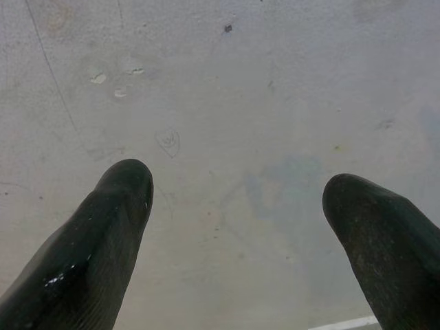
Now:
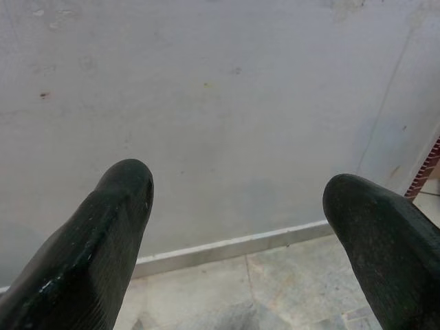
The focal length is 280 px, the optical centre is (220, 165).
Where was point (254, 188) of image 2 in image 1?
hidden
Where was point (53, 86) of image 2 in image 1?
hidden
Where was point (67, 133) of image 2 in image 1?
hidden
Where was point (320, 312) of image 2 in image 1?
out of view
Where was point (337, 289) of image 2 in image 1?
out of view
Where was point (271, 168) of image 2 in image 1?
hidden
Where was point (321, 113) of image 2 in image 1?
out of view
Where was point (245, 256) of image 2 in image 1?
out of view
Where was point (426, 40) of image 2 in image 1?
out of view
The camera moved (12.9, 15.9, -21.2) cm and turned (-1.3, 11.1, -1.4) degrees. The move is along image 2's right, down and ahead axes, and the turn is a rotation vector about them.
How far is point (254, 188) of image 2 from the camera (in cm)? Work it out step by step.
Match in image 1: hidden, so can't triangulate
Estimated depth ≈ 87.8 cm
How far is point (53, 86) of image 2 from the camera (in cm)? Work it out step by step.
Match in image 1: hidden, so can't triangulate
Estimated depth ≈ 55.4 cm
